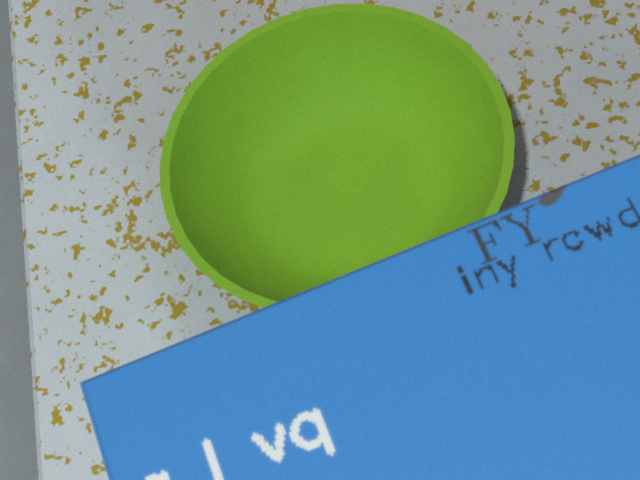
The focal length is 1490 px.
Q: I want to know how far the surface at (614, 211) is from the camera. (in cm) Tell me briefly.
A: About 20 cm.
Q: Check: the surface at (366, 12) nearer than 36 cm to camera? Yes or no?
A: no
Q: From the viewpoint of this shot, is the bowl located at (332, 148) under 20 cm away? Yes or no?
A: no
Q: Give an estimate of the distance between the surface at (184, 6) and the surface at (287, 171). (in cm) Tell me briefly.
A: My estimate is 8 cm.
